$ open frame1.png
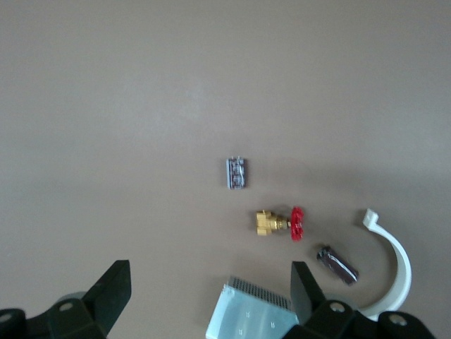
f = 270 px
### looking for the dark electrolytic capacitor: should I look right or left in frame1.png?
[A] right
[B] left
A

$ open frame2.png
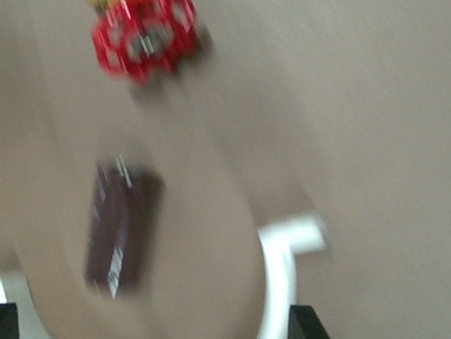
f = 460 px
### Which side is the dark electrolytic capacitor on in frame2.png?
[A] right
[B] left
B

